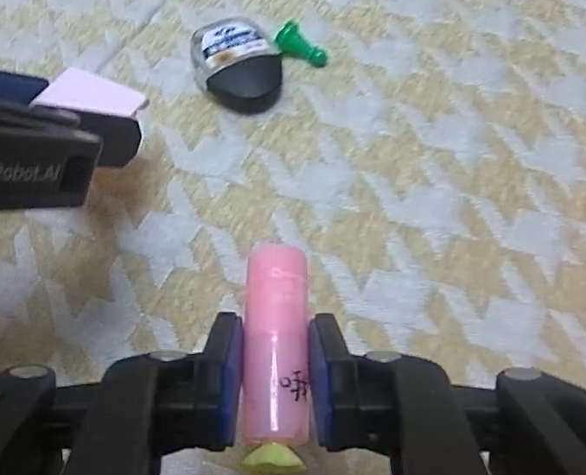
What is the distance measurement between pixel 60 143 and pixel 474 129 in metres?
0.190

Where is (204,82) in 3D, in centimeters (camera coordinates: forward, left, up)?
(28.6, 4.0, 7.0)

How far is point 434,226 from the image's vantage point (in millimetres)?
247

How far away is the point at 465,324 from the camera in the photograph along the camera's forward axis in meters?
0.224

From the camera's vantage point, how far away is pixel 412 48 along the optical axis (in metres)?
0.304

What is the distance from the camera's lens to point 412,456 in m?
0.071

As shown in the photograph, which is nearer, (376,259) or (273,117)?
(376,259)

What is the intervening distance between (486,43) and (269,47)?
112mm

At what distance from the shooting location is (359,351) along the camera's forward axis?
0.719 ft

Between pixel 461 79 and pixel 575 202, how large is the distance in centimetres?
8.3

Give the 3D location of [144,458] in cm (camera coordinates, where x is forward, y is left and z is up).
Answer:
(6.9, 1.7, -2.5)

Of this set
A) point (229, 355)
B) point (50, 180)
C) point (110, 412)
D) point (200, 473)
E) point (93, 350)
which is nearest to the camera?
point (110, 412)

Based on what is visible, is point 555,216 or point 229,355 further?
point 555,216

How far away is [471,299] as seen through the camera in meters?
0.229

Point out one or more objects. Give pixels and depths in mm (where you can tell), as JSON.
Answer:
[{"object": "block", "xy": [91, 92]}, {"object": "pink tube", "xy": [276, 316], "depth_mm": 144}]

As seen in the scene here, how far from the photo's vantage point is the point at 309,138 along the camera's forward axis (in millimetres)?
274

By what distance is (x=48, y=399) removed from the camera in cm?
8.6

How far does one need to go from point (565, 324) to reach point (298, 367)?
0.132m
